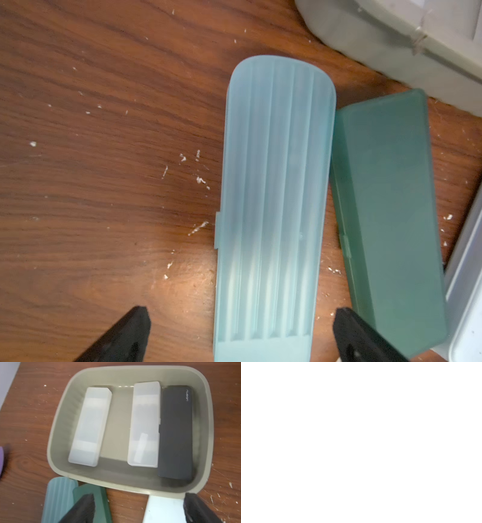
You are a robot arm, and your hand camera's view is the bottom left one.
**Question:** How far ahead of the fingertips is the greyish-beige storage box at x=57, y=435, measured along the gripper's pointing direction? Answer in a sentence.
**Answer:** Projected onto the approach axis, the distance from the fingertips to the greyish-beige storage box at x=57, y=435 comes to 23.7 centimeters.

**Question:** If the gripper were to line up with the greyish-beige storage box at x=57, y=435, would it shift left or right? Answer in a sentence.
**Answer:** To center on the greyish-beige storage box at x=57, y=435, the arm must translate left.

